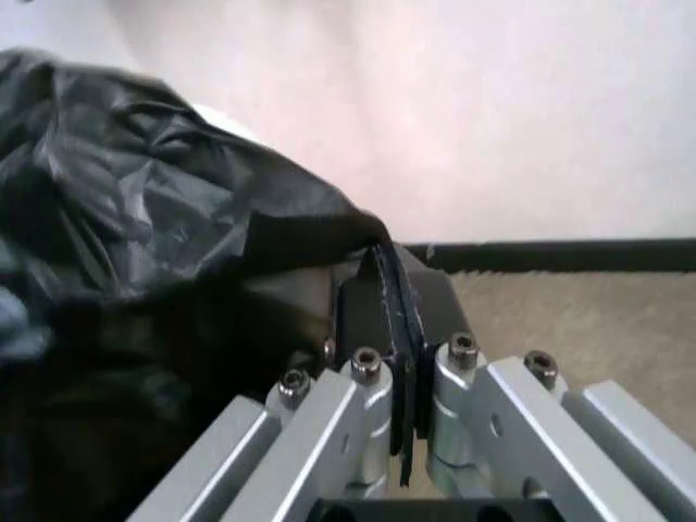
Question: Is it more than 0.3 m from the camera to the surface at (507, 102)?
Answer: yes

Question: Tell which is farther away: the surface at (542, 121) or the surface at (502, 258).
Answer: the surface at (502, 258)

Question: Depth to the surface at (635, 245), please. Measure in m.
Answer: 0.520 m

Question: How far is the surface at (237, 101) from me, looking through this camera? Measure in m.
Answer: 0.452 m

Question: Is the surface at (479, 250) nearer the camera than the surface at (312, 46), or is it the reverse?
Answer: the surface at (312, 46)

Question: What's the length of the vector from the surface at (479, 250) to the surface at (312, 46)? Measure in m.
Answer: 0.346 m

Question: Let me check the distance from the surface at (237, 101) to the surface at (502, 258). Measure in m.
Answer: 0.434 m

